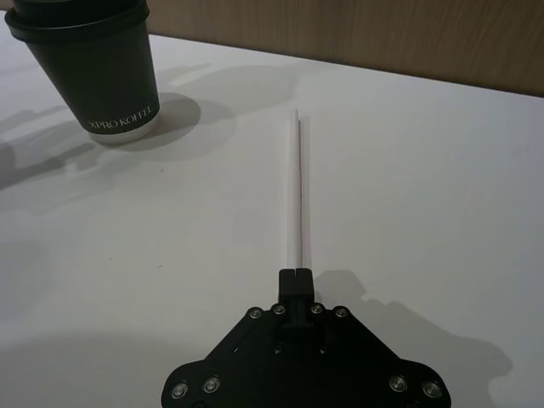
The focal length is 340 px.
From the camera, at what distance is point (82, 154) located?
10.77 inches

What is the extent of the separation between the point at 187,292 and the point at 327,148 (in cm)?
15.3

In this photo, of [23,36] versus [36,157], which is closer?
[23,36]

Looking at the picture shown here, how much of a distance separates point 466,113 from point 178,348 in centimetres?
29.1

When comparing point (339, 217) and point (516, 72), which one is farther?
point (516, 72)

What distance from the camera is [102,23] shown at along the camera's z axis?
0.204 m

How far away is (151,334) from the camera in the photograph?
0.178m

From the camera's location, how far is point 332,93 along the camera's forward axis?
0.320 metres

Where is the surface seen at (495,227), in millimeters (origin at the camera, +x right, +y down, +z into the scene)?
(145, 15, 215)

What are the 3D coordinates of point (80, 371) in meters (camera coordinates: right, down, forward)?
(-0.095, 0.083, 0.165)

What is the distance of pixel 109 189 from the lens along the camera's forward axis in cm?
24.7

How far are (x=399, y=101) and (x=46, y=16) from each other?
273 millimetres

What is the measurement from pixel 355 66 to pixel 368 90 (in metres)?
0.069

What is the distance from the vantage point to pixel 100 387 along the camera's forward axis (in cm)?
16.1

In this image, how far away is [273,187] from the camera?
242 millimetres

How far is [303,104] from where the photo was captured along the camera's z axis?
0.310m

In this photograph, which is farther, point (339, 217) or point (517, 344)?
point (339, 217)
